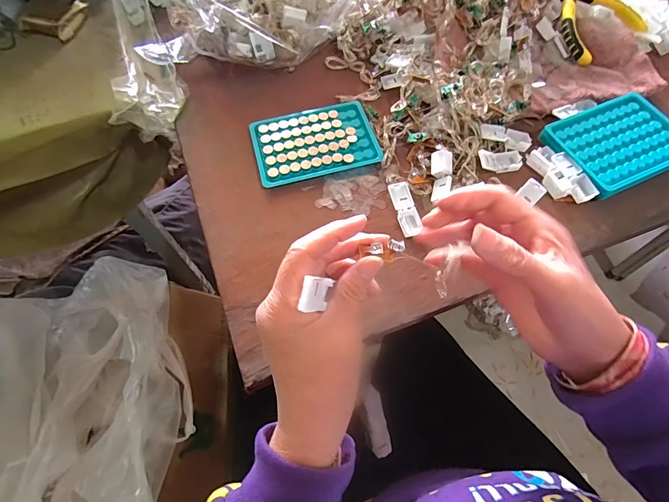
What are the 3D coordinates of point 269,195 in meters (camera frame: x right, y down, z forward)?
(-0.068, -0.058, 0.401)

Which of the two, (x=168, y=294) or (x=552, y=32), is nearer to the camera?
(x=552, y=32)

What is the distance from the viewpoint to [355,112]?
44.7 cm

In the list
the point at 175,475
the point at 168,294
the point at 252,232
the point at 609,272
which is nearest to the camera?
the point at 252,232

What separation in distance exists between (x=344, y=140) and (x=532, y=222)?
0.234m

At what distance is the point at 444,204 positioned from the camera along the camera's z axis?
0.821 ft

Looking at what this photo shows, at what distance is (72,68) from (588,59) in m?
0.606

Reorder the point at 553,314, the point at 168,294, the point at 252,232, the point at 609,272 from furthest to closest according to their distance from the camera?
1. the point at 609,272
2. the point at 168,294
3. the point at 252,232
4. the point at 553,314

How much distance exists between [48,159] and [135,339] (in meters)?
0.220

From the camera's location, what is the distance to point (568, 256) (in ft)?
0.763

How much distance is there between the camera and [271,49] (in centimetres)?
46.9

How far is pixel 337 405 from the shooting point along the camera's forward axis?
220mm

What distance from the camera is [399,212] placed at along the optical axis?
377 millimetres

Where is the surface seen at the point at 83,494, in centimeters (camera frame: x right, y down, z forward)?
(-27.8, 26.9, 42.7)

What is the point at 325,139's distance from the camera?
42.4 cm

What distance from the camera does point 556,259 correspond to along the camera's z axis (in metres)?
0.231

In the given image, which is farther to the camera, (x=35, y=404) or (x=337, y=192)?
(x=35, y=404)

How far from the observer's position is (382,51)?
0.489 meters

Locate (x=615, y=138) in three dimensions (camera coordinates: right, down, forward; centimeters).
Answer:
(29.6, -11.8, 40.6)

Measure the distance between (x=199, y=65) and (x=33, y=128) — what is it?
208 millimetres

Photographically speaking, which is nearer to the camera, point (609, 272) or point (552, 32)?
point (552, 32)

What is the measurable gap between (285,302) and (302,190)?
0.700 ft

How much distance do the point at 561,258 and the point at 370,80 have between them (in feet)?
1.101
